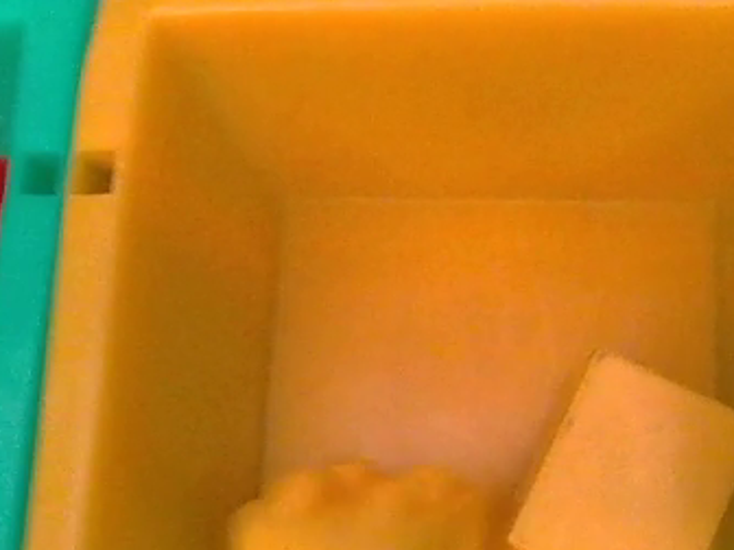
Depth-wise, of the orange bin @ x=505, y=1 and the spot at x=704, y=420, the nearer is the orange bin @ x=505, y=1.
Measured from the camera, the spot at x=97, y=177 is one hundred thirty-two millimetres away.
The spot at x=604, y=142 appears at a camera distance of one hundred sixty-four millimetres.
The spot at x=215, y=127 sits one hundred sixty millimetres from the camera.
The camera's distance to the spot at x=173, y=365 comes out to one hundred forty-two millimetres.
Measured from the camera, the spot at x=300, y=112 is one hundred fifty-nine millimetres away.
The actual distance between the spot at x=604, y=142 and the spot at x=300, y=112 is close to fifty-seven millimetres.
